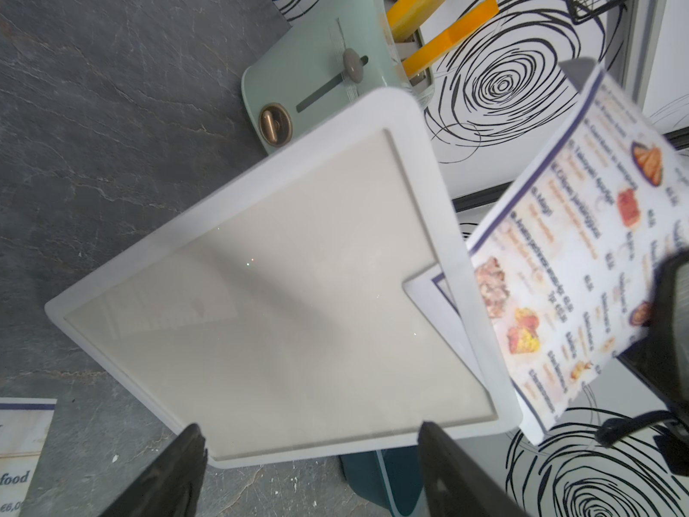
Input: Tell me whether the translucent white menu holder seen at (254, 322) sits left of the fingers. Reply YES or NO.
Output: YES
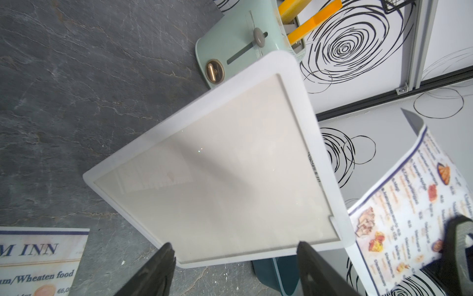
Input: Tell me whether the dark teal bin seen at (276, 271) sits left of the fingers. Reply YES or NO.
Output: NO
